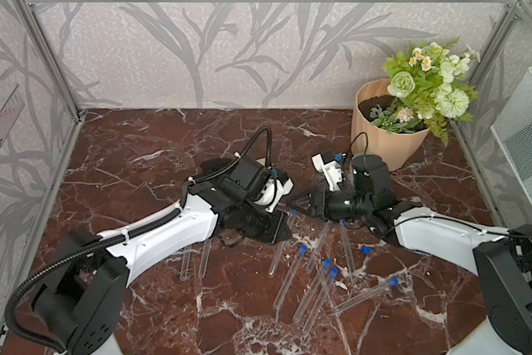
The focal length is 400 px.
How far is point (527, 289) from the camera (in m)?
0.47
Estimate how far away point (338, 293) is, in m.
0.88
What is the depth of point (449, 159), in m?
1.12
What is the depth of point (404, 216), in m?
0.66
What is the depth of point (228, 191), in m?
0.69
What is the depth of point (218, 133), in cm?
118.2
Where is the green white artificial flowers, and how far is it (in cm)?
(421, 100), 88.2 cm
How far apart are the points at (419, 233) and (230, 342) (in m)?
0.44
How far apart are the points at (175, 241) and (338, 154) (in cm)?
42.7
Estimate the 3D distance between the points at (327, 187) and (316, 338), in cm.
31.0
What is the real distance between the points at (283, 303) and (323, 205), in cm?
24.7
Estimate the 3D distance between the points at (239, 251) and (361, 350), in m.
0.33
